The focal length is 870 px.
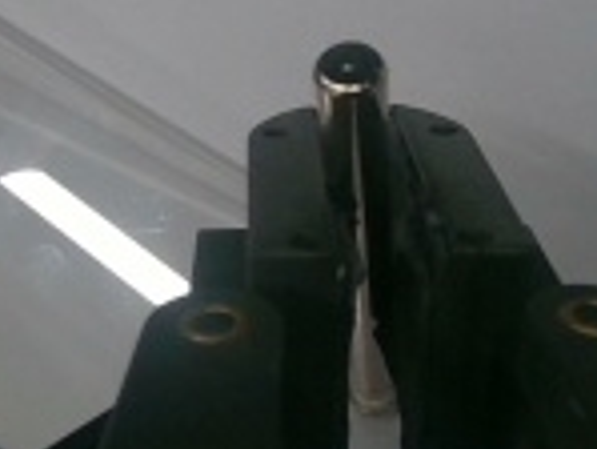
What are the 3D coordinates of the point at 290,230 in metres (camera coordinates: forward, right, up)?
(0.079, -0.001, 0.000)

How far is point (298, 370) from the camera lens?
0.076m

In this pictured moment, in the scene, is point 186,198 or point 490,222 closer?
point 490,222

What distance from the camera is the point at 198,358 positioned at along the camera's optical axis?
0.219ft

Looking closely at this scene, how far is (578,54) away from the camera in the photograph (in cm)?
13.8

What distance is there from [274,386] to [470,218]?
0.025m

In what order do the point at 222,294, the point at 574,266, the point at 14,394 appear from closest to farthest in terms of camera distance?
the point at 222,294 → the point at 574,266 → the point at 14,394

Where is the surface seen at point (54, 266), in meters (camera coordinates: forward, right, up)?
(0.161, -0.045, -0.008)

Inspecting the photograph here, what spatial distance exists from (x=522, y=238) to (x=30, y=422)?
10.4cm

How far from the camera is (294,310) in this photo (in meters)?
0.076

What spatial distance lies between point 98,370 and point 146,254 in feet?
0.069

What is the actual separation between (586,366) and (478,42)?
0.295 feet

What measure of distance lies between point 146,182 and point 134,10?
4.0cm

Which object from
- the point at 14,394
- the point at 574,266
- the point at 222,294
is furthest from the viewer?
the point at 14,394

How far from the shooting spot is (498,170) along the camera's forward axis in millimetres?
136

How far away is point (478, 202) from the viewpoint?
8.1cm

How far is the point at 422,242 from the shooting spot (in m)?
0.080

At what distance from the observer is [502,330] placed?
0.077 meters

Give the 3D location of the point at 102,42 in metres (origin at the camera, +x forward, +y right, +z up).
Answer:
(0.175, -0.040, 0.037)

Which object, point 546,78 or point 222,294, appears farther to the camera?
point 546,78

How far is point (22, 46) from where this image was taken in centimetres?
18.3

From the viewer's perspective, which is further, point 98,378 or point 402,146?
point 98,378

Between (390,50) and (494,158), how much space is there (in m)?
0.028
